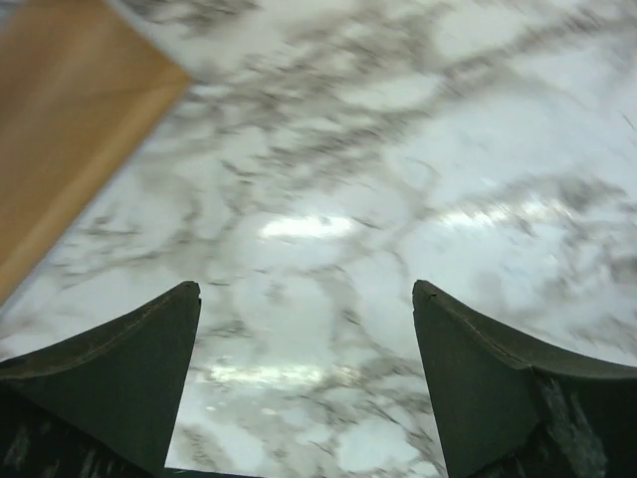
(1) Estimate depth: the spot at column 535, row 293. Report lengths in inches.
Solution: 10.4 in.
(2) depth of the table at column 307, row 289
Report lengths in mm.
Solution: 298 mm.
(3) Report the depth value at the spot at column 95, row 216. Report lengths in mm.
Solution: 341 mm.
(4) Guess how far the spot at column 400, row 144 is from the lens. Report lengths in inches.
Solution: 11.4 in.
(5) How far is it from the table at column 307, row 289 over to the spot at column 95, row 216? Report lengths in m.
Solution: 0.201 m.
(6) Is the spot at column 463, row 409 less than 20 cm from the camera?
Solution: Yes.
